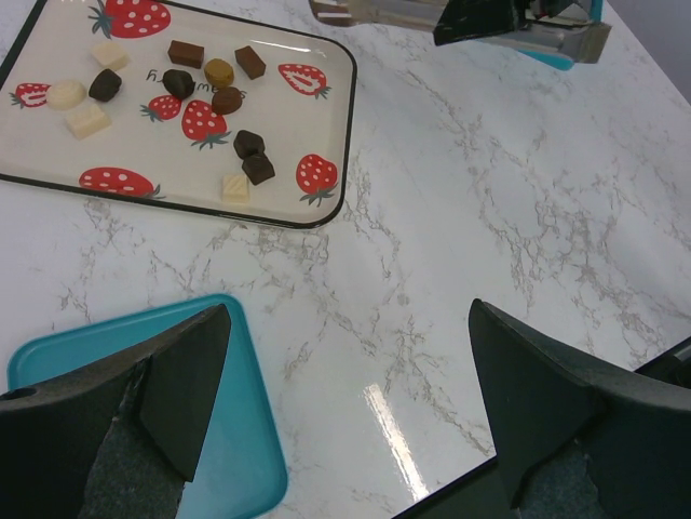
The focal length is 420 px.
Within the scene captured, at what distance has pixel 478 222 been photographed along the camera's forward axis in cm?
48.5

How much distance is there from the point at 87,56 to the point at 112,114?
0.265 ft

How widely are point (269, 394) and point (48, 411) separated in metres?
0.322

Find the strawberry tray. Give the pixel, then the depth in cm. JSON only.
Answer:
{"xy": [296, 135], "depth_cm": 47.2}

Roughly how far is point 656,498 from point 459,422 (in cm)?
35.8

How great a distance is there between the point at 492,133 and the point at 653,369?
331 millimetres

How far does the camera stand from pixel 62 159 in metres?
0.405

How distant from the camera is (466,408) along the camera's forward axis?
402mm

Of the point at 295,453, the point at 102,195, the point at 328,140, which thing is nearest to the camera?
the point at 295,453

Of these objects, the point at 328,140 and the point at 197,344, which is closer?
the point at 197,344

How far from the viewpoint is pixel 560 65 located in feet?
2.019

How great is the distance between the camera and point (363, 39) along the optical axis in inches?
21.89

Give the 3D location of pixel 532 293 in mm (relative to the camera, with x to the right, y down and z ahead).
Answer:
(200, 36, 465)

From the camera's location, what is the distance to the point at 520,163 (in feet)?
1.748

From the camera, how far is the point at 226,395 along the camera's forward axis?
0.359 metres

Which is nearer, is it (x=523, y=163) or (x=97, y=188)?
(x=97, y=188)

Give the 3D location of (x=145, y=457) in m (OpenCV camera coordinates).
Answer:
(-0.044, 0.042, 0.090)

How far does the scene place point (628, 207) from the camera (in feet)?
1.791
